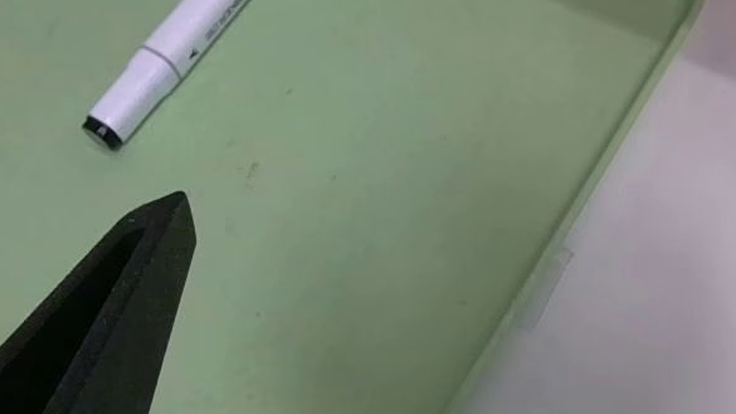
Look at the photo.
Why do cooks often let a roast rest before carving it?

Resting helps the meat hold on to its juices when it is cut.

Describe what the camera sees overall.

A white pen-like object with a black end lies on a pale green surface, partly cut off by the top of the view. A dark, pointed gripper finger reaches in from the lower left. On the right, the green surface ends at a raised-looking edge, with a pale, slightly purplish area beyond it.

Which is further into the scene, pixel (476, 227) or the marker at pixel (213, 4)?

The marker at pixel (213, 4)

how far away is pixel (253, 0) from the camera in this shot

0.324 meters

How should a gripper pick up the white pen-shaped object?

Gently pinch across its barrel

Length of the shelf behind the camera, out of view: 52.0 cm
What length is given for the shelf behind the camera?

The shelf's length is given as 52.0 cm.

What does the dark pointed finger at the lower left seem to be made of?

Black plastic, by the look of it

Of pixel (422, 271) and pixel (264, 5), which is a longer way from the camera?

Pixel (264, 5)

